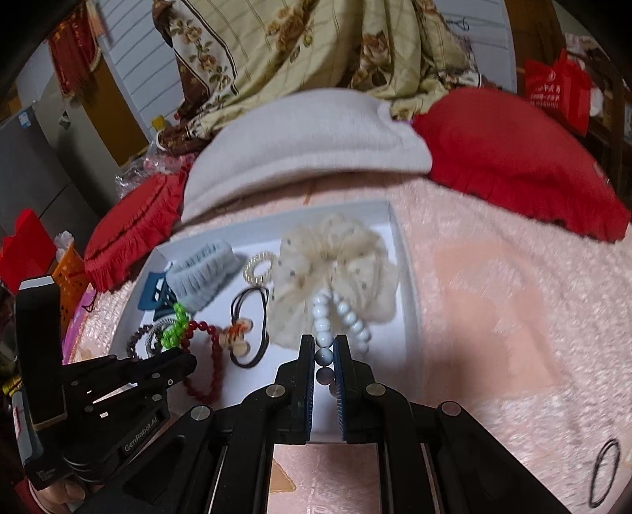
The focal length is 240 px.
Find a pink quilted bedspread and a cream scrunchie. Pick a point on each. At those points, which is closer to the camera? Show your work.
Pink quilted bedspread: at (525, 306), depth ≈ 14.3 cm
Cream scrunchie: at (339, 254), depth ≈ 19.5 cm
Compare the depths: 14.3 < 19.5
Closer: pink quilted bedspread
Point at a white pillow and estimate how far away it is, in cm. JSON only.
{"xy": [315, 133], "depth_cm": 26.2}
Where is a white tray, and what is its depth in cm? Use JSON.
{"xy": [394, 356], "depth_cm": 16.6}
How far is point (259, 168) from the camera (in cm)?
29.3
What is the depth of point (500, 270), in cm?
16.7
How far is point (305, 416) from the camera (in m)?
0.071
